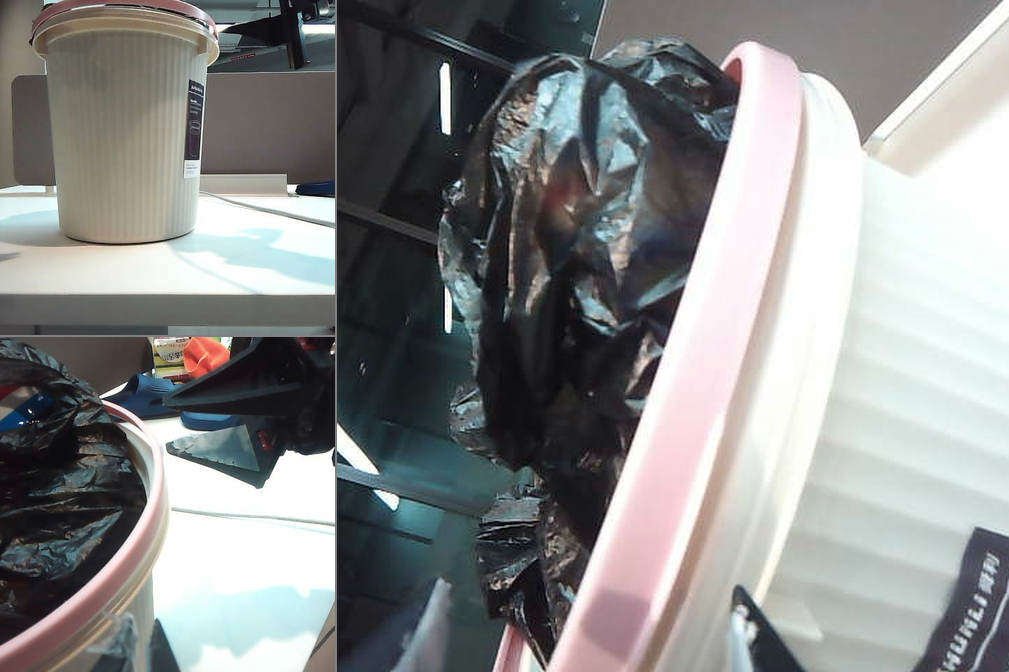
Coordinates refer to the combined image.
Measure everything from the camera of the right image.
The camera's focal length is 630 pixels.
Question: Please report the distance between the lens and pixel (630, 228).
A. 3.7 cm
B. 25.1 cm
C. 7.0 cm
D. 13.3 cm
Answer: D. 13.3 cm

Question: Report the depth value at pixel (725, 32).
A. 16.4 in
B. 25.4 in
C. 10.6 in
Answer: B. 25.4 in

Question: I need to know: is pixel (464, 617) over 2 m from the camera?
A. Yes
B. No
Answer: A. Yes

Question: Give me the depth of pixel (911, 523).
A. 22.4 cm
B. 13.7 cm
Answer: B. 13.7 cm

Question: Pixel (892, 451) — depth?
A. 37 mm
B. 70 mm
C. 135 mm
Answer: C. 135 mm

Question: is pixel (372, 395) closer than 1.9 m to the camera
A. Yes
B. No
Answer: B. No

